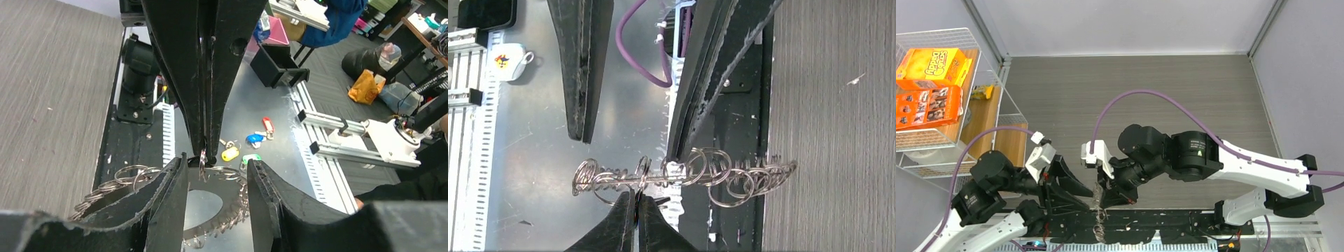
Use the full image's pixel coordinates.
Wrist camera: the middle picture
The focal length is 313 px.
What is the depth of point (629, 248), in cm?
8.3
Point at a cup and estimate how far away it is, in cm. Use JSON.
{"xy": [511, 59], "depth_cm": 54.0}
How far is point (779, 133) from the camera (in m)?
0.41
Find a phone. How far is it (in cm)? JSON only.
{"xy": [486, 8], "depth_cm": 58.5}
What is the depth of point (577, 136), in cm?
11.5
